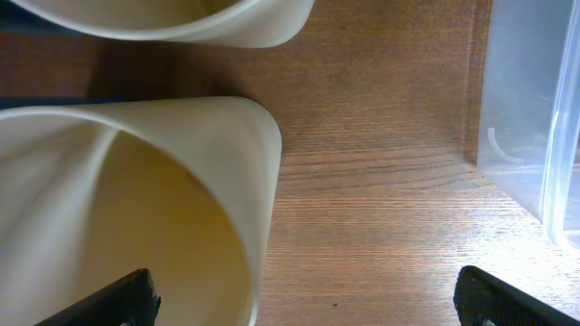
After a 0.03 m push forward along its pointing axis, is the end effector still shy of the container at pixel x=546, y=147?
yep
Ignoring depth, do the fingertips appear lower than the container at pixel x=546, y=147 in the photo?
yep
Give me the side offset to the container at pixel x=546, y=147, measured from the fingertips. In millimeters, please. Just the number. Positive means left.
-109
